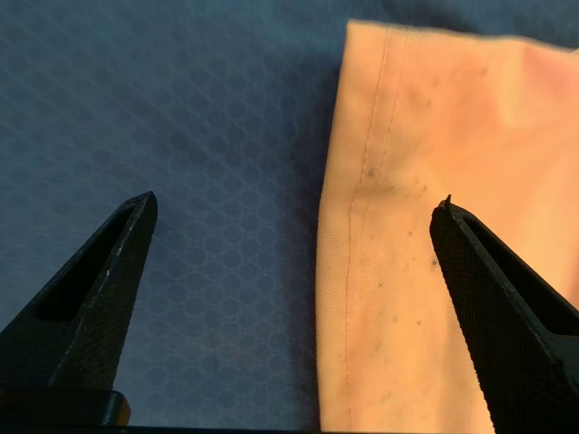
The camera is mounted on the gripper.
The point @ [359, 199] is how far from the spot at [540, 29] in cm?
10.5 cm.
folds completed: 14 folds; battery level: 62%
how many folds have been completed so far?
14 folds have been completed so far.
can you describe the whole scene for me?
a light orange piece of cloth with a stitched edge lies on a dark blue surface with a honeycomb pattern. two black gripper fingers reach in from the left and right sides, with the right one over the cloth.
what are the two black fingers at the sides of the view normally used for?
they're used for gripping and picking things up.
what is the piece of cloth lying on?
it's lying on a dark blue surface with a honeycomb pattern.
